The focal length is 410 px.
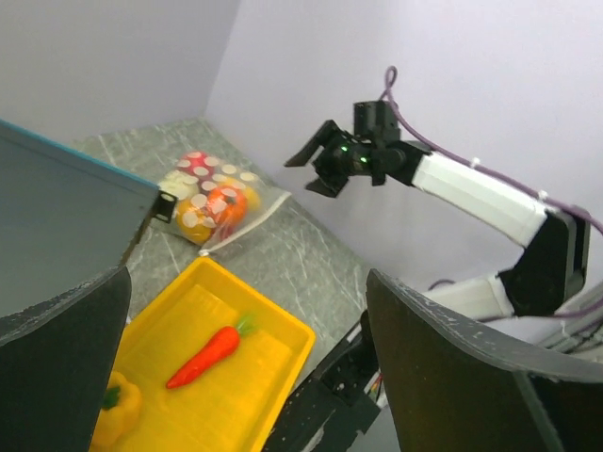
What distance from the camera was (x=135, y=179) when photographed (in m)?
0.382

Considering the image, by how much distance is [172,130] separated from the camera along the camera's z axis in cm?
105.4

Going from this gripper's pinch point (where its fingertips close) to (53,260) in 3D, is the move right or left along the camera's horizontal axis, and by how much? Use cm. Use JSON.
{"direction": "left", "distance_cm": 17.4}

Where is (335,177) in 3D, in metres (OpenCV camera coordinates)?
(0.060, -0.088, 0.748)

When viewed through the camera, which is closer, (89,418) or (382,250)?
(89,418)

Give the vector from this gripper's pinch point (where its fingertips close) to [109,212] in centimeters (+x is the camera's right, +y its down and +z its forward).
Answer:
(-15.1, -3.1, 19.9)

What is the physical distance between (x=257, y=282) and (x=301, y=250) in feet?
0.532

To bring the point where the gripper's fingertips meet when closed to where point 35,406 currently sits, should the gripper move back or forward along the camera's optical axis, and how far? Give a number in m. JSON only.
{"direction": "back", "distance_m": 0.066}

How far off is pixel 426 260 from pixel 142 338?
24.96 inches

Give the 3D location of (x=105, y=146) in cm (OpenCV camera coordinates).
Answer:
(-45.0, -18.2, 89.2)

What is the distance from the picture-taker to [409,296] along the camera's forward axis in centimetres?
11.5

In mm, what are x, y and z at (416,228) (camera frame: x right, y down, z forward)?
(255, 5, 933)

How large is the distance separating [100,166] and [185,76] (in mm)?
721

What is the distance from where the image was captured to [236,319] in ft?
2.357

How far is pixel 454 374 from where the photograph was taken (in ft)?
0.272

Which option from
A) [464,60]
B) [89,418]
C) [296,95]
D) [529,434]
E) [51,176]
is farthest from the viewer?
[296,95]

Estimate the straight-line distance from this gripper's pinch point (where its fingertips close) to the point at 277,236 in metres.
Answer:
0.788

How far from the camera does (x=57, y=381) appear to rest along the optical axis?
9.1 cm

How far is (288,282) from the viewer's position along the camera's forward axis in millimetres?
847

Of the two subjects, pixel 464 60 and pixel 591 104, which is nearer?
pixel 591 104

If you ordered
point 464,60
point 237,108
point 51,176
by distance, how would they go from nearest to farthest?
1. point 51,176
2. point 464,60
3. point 237,108

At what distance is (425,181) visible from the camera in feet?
1.856

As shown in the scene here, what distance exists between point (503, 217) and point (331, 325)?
0.407m

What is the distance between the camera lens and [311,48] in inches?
36.43

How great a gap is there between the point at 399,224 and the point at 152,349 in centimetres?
60.1

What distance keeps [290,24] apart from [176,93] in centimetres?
33.3

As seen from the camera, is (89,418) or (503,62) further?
(503,62)
